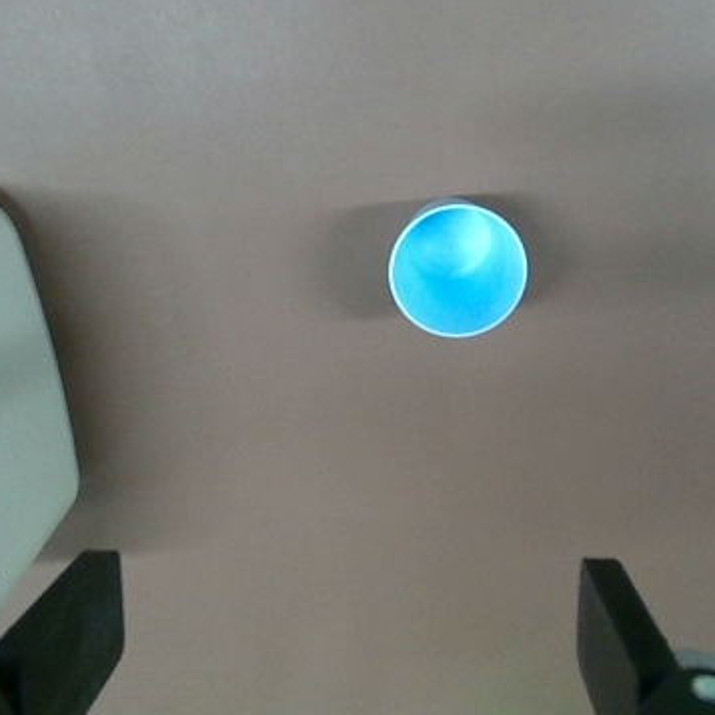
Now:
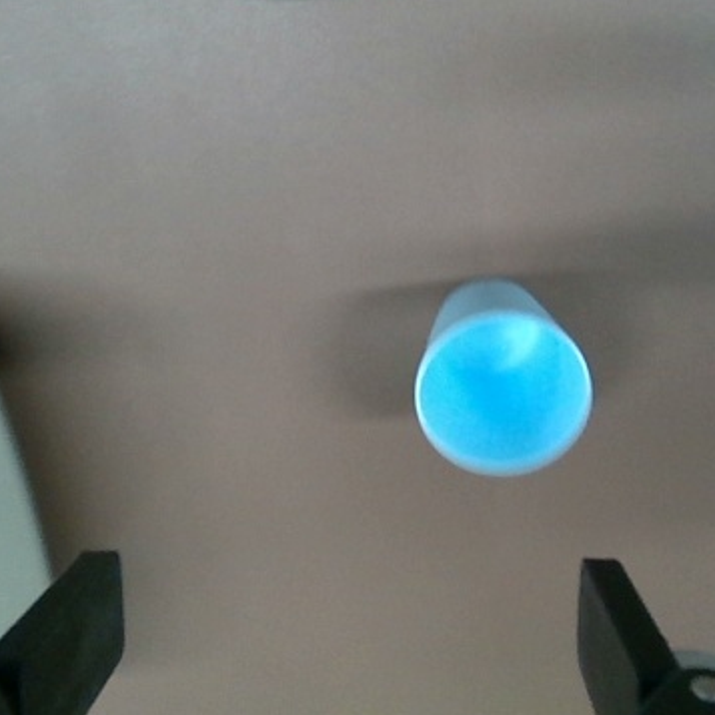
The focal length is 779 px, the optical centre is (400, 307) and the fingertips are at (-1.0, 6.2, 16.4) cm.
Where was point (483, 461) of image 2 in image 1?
[445, 330]
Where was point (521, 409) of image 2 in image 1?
[475, 295]
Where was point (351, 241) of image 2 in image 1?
[336, 164]
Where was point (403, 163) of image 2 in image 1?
[379, 100]
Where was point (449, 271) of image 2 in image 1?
[415, 191]
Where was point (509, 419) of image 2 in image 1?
[465, 302]
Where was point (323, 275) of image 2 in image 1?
[313, 192]
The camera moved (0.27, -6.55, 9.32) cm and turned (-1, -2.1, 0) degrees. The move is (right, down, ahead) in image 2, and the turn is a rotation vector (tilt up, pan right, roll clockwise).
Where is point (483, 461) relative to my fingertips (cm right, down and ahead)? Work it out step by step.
Match in image 1: (445, 330)
Lens distortion: small
Corrected for the turn = (445, 330) rotated by (1, 2.1, 0) degrees = (474, 316)
Disparity in y = 316 - 461 = -145 px
Pixels from centre = 316 - 307 = 9 px
Depth = (focal length * move down - pixels from centre * move ahead) / disparity = (779 * (-6.55) - 9 * 9.32) / (-145) = (-5102.45 - 83.88) / (-145) = -5186.33 / (-145) = 35.8 cm
Right of the camera = (x - centre x) * depth / focal length = (483 - 400) * 35.8 / 779 = 3.8 cm
Down from the camera = (y - centre y) * depth / focal length = (461 - 307) * 35.8 / 779 = 7.1 cm
Offset = (right, down, depth) - fingertips = (3.8, 7.1, 35.8) - (-1.0, 6.2, 16.4) = (4.8, 0.9, 19.4) cm
If I closed now, would that point be between the fingertips? no
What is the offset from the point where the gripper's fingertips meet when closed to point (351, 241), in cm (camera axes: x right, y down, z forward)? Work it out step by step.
Match in image 1: (336, 164)
Lens distortion: small
Corrected for the turn = (336, 164) rotated by (1, 2.1, 0) degrees = (365, 150)
Disparity in y = 150 - 241 = -91 px
Pixels from centre = 150 - 307 = -157 px
Depth = (focal length * move down - pixels from centre * move ahead) / disparity = (779 * (-6.55) - (-157) * 9.32) / (-91) = (-5102.45 - (-1463.24)) / (-91) = -3639.21 / (-91) = 40.0 cm
Right of the camera = (x - centre x) * depth / focal length = (351 - 400) * 40.0 / 779 = -2.5 cm
Down from the camera = (y - centre y) * depth / focal length = (241 - 307) * 40.0 / 779 = -3.4 cm
Offset = (right, down, depth) - fingertips = (-2.5, -3.4, 40.0) - (-1.0, 6.2, 16.4) = (-1.5, -9.6, 23.6) cm
If I closed now, would that point be between the fingertips? no
